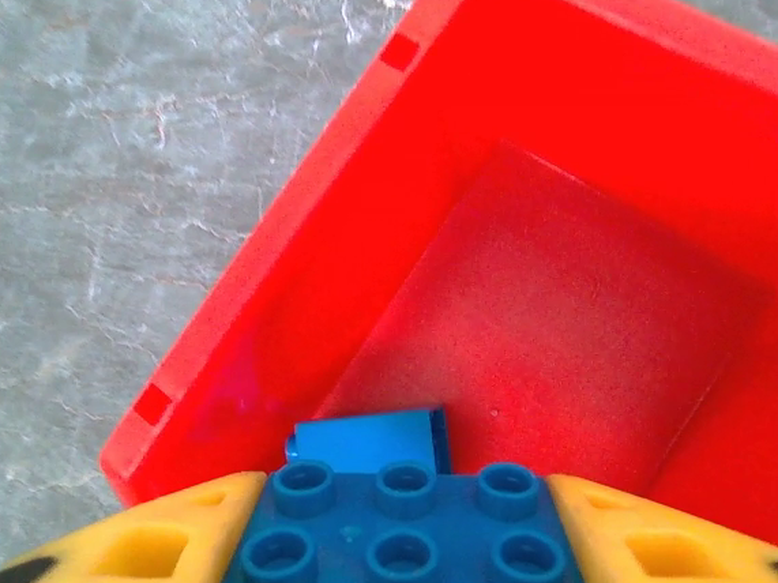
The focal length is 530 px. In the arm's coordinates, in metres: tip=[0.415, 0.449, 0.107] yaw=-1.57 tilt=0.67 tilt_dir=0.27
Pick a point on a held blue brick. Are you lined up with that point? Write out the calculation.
Held blue brick: pixel (402, 531)
Going straight down, the gripper lands at: (412, 502)
Offset right in the picture ≈ 0.004 m
Offset up in the picture ≈ 0.001 m
Picture right, in the arm's axes = (cos(yaw), sin(yaw)) = (cos(-1.57), sin(-1.57)) = (0.001, -1.000)
Picture up, in the arm's axes = (-sin(yaw), cos(yaw)) = (1.000, 0.001)
Move = offset right · picture right + offset up · picture up = 0.004 · (0.001, -1.000) + 0.001 · (1.000, 0.001) = (0.001, -0.004) m
Goal = tip + move = (0.415, 0.449) + (0.001, -0.004) = (0.416, 0.445) m
Length of the move = √(0.001² + (-0.004)²) = 0.004 m
Lined up (within 0.02 m)? 0.004 < 0.02, so yes
